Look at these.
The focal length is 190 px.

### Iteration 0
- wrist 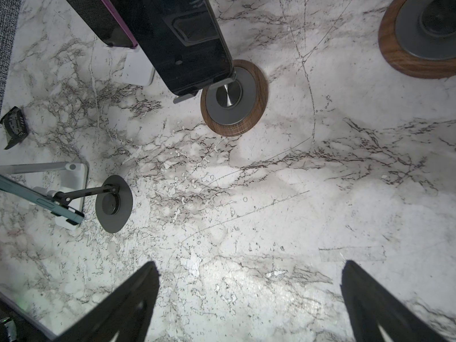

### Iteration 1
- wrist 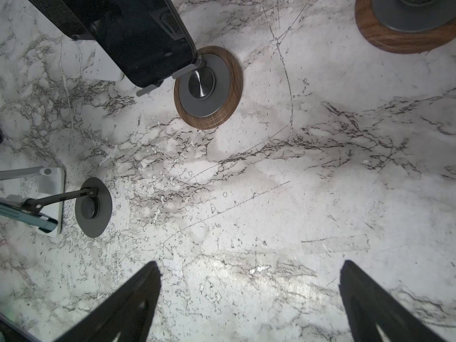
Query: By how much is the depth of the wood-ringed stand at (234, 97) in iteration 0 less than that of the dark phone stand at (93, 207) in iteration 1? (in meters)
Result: 0.054 m
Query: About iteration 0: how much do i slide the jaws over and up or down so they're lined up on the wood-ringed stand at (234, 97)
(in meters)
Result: left: 0.015 m, up: 0.050 m
